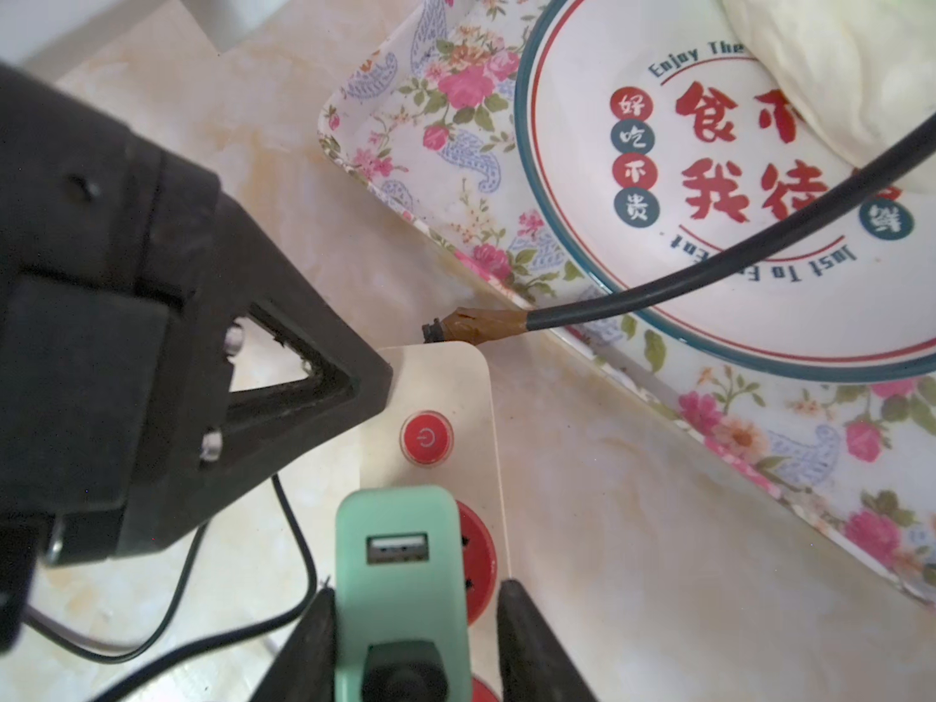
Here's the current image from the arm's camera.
Prompt: Under 8 cm from my fingertips to the printed plate seen at (782, 198)?
Response: Nope

Prompt: What is the full left/right, up/down, forward/back move of the jaws toward the floral tray seen at (418, 131) in centimetres? Count right and up and forward as positive.
Response: -0.2, 9.0, 17.0

Prompt: Side offset from my fingertips to the green adapter seen at (401, 594) in centimetres? Use signs: + is right.
Response: -0.4

